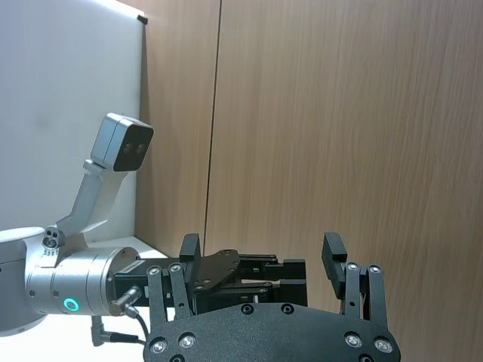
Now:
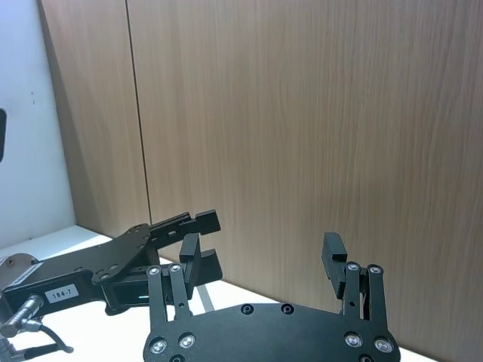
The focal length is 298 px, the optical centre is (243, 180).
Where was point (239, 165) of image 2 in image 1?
[301, 203]
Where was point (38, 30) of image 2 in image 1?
[138, 64]
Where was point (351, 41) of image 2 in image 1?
[432, 98]
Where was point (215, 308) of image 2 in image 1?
hidden
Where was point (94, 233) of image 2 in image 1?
[149, 246]
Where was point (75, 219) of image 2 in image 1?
[134, 231]
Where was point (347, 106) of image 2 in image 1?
[422, 159]
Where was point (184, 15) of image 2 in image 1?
[268, 61]
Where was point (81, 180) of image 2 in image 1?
[147, 196]
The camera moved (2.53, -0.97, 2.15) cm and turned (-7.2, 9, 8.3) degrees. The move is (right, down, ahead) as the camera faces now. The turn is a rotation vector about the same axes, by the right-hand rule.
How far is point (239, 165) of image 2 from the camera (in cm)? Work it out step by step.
Same point in image 1: (301, 203)
Lens distortion: small
With the camera's turn undone = (301, 203) rotated by (7.2, -9, -8.3) degrees = (254, 160)
Disparity in x = 254 − 239 = 15 px
Pixels from centre = 254 − 243 = 11 px
Depth = (focal length × move right − pixels from centre × move ahead) ÷ disparity = (298 × 2.53 − 11 × 2.15) ÷ 15 = (753.94 − 23.65) ÷ 15 = 730.29 ÷ 15 = 48.7 cm
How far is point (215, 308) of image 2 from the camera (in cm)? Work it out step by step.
Same point in image 1: hidden, so can't triangulate
Estimated depth ≈ 50.8 cm
